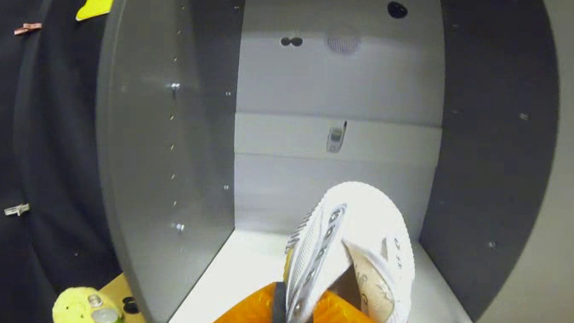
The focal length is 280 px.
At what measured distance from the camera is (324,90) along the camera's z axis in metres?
0.423

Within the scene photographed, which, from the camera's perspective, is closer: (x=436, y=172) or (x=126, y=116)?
(x=126, y=116)

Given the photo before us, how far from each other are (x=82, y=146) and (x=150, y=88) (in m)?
0.550

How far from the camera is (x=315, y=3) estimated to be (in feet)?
1.281

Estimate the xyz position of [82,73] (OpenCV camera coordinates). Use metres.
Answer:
(-0.524, -0.258, 0.534)

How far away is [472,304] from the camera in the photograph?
9.22 inches

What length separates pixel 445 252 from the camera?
0.346 meters

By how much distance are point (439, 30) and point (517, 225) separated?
37.7cm

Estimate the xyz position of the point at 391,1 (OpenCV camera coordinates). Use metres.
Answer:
(0.175, -0.313, 0.374)

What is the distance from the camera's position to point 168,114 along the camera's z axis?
23.5 cm

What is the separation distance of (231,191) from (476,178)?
0.372 metres

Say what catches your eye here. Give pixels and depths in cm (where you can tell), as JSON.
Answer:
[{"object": "yellow plush toy", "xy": [76, 314]}, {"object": "open shoe cabinet", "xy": [337, 70], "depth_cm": 41.4}]

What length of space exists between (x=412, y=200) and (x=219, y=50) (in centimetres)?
40.8

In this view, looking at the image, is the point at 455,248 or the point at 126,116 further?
the point at 455,248

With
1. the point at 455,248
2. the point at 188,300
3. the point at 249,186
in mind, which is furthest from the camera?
the point at 249,186

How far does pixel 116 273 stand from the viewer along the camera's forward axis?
0.640 m

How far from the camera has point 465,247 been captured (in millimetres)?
292

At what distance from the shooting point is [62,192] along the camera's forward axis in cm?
58.1
